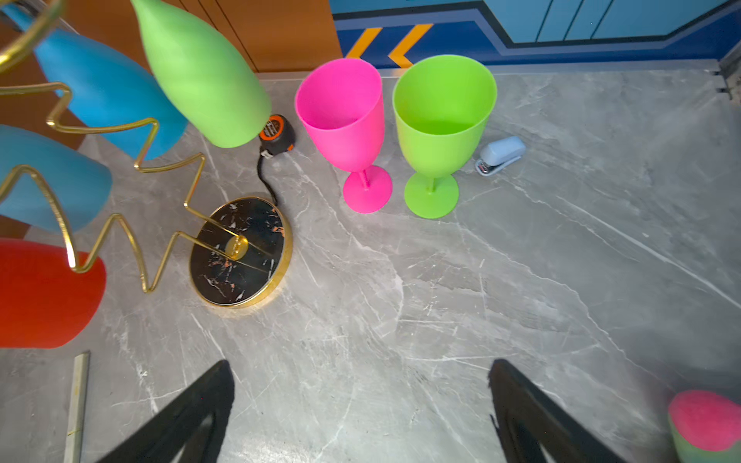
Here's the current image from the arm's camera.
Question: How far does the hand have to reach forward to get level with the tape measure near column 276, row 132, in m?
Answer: approximately 0.371 meters

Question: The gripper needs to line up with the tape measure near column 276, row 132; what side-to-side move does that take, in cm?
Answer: left by 14.1 centimeters

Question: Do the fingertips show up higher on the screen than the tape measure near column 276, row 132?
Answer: no

